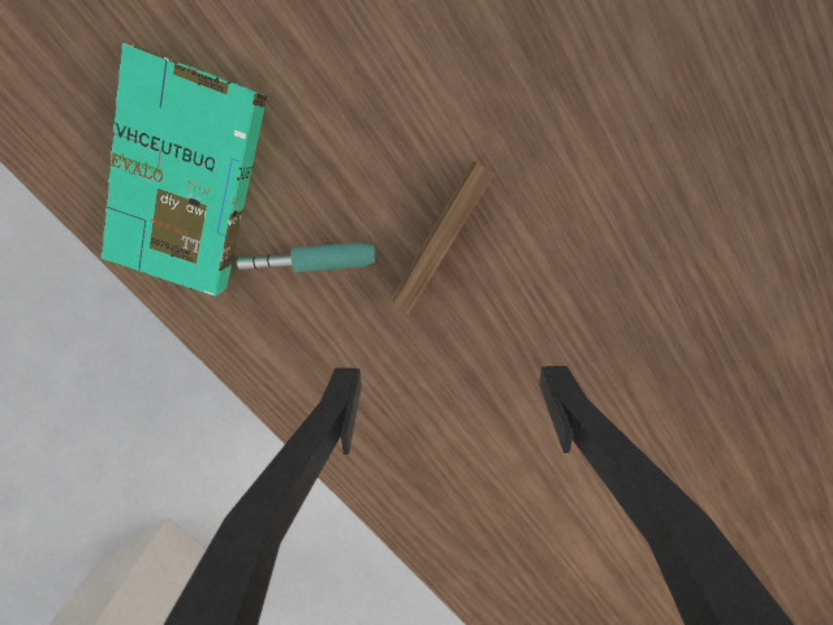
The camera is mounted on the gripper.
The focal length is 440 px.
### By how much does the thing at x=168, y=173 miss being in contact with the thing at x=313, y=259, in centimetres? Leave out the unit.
0.4

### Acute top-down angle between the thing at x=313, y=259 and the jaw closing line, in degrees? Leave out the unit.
3

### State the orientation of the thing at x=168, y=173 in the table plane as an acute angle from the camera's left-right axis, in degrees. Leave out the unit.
70

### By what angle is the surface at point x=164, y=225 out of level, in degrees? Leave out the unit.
0

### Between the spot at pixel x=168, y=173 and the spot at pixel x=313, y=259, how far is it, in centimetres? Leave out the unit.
7.6

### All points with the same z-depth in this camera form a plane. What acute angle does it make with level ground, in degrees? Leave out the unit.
22

